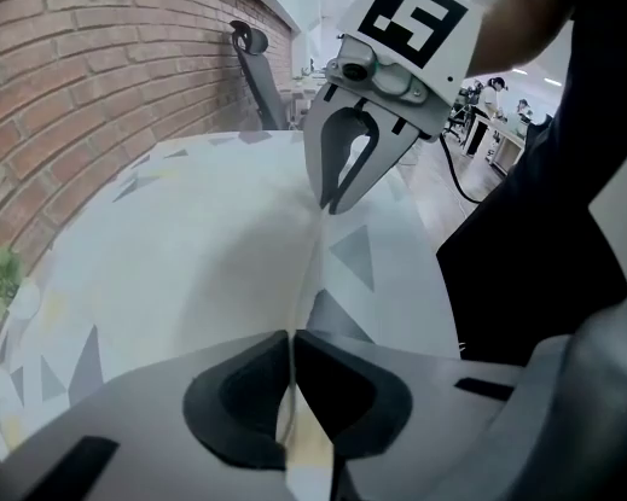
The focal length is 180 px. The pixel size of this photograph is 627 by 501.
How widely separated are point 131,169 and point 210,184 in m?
0.293

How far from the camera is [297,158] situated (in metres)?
0.287

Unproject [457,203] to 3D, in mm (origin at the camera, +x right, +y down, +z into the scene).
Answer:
(1469, -457, 1595)

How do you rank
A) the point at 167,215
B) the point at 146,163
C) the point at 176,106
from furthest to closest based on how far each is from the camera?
the point at 176,106 > the point at 146,163 > the point at 167,215

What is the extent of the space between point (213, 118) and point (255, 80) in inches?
9.58

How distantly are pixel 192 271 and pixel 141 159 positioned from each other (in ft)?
1.419

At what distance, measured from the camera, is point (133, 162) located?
30.2cm

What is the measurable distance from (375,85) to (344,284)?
15.7 cm

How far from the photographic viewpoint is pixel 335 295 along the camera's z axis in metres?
0.146

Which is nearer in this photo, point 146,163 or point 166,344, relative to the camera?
point 166,344

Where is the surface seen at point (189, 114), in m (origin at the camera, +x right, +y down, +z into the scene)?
(-0.423, -0.481, 0.450)

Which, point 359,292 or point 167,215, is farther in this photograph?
point 167,215

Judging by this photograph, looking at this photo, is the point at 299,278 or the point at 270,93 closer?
the point at 299,278

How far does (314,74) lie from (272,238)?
5.458 ft

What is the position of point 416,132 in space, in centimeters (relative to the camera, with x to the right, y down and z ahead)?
(8.0, -8.8, 11.5)

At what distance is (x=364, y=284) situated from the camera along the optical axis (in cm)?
15.3

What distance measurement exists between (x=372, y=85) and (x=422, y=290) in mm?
172

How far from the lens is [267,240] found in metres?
0.176

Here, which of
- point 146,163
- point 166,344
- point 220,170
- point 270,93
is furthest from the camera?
point 270,93

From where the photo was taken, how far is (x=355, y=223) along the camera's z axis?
0.646 feet

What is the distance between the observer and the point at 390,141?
4.91 inches

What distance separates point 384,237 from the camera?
18.8cm

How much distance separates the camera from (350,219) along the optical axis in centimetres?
20.1
